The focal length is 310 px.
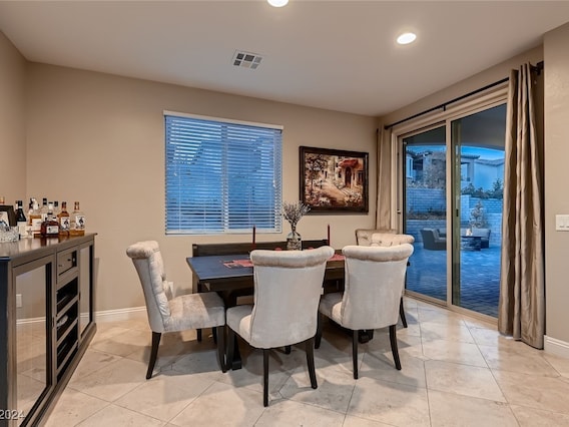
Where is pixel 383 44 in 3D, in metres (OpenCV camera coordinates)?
(0.86, -1.46, 2.69)

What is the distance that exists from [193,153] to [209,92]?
2.48 feet

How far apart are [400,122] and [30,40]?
4101mm

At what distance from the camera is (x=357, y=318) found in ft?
7.07

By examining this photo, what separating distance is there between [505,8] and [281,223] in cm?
293

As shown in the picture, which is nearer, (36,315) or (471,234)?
(36,315)

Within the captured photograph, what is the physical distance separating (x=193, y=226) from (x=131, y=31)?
1.97 metres

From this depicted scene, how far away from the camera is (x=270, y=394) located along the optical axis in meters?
1.96

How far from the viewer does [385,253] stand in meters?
2.06

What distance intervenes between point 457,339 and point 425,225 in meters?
1.70

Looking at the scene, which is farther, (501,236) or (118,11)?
(501,236)

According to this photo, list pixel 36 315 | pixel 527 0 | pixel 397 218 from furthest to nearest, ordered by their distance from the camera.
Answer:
pixel 397 218
pixel 527 0
pixel 36 315

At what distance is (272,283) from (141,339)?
5.75 feet

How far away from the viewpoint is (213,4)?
2.20 metres

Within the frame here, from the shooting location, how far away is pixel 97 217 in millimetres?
3235

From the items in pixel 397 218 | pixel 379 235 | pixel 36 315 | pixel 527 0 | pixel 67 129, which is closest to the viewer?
pixel 36 315

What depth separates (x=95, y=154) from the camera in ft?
10.6

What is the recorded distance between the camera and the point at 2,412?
4.23 ft

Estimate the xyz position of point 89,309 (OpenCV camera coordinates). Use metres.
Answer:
(-1.79, 0.88, 2.90)

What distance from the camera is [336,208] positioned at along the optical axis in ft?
14.4

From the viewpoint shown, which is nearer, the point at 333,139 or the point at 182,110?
the point at 182,110

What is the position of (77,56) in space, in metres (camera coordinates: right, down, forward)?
(-1.92, -1.46, 2.93)

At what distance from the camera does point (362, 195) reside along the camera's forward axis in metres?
4.57
